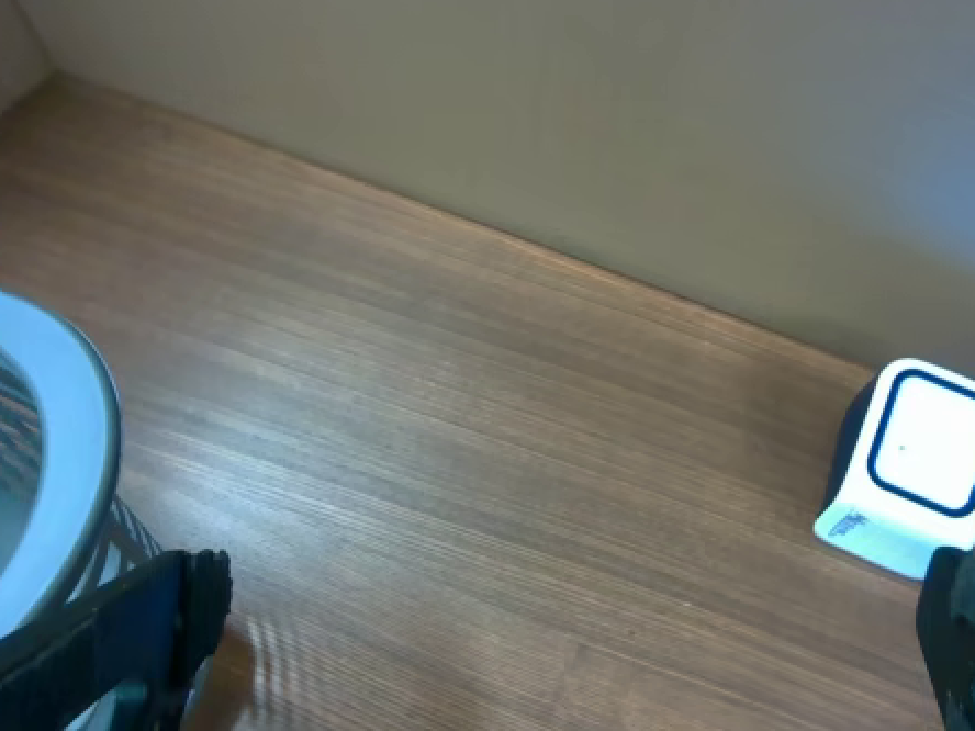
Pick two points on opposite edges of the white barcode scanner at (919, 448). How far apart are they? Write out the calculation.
True span ≈ 13.9 cm
Endpoints: (884, 565), (944, 370)
Apparent span = √((944 - 884)² + (565 - 370)²) = 204 px
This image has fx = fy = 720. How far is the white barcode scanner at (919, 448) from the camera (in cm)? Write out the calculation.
Distance from the camera = focal length · true span / apparent span = 720 · 13.9 / 204 = 49.1 cm
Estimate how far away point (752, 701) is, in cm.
43.9
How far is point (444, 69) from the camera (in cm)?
50.6
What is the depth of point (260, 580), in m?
0.448
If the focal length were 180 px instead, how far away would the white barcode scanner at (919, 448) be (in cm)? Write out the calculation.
Distance from the camera = focal length · true span / apparent span = 180 · 13.9 / 204 = 12.3 cm
